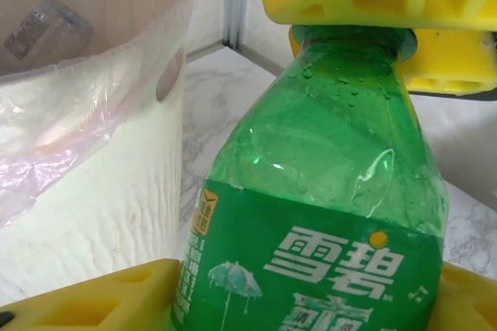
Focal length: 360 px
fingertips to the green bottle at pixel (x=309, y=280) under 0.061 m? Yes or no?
yes
